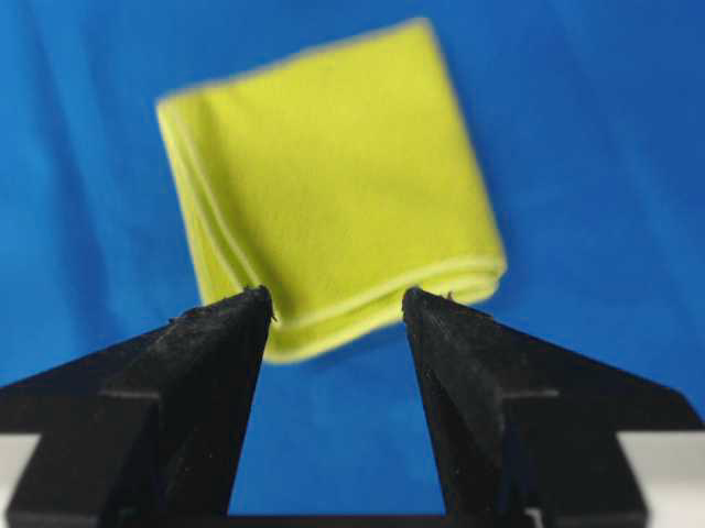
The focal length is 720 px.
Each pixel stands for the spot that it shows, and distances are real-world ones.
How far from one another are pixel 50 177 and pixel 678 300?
33.0cm

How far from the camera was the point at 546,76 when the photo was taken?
40.0cm

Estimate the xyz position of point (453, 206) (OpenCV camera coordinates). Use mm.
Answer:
(52, -34, 352)

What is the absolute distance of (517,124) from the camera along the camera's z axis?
1.280ft

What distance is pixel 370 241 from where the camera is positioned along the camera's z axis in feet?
1.134

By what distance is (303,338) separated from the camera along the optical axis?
332 millimetres

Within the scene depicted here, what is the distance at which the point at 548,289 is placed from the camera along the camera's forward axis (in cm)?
36.3

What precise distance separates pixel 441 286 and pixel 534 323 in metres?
0.057

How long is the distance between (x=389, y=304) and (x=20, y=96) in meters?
0.232

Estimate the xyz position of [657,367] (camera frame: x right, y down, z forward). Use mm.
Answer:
(153, 46, 353)

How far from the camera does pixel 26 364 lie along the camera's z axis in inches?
13.52

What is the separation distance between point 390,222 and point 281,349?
0.266 ft

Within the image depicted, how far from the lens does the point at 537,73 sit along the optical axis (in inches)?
15.75

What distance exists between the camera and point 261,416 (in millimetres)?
341

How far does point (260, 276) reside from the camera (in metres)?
0.339

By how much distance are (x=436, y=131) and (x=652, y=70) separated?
13.7 centimetres

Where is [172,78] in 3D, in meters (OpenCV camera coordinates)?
(-0.096, -0.107, 0.392)

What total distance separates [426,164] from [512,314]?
8.7 cm
